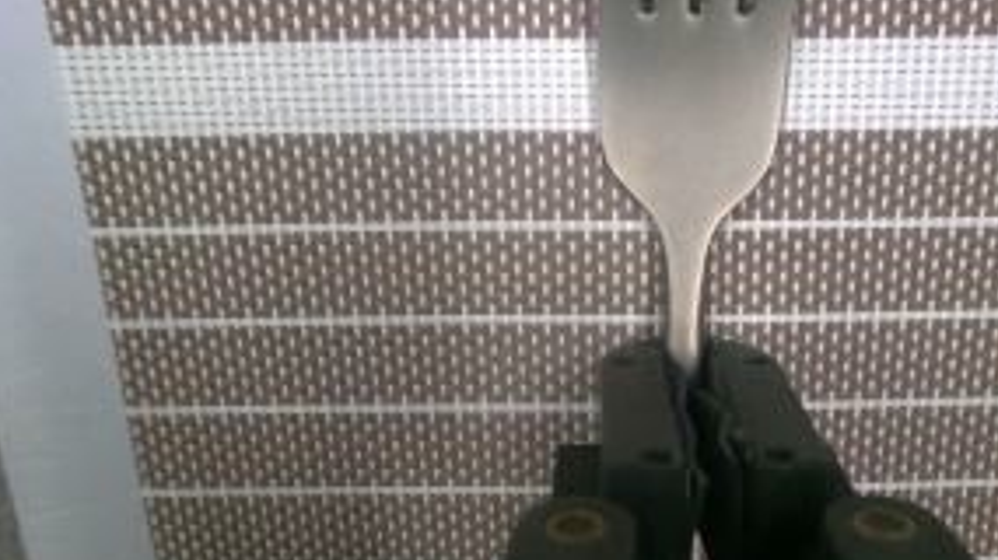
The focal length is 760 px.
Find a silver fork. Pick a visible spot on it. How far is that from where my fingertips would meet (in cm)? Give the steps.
Where the fingertips would meet: at (674, 415), depth ≈ 11.2 cm
Silver fork: at (691, 68), depth ≈ 9.4 cm
Ahead = object depth - fingertip depth = 9.4 - 11.2 = -1.8 cm
Right of the fingertips ≈ 0.1 cm
Down from the fingertips ≈ -4.4 cm
Total distance = sqrt(ahead^2 + right^2 + down^2) = sqrt((-1.8)^2 + 0.1^2 + (-4.4)^2) = 4.8 cm
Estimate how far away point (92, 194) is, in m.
0.100
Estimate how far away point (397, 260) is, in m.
0.103
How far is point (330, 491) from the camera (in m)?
0.113
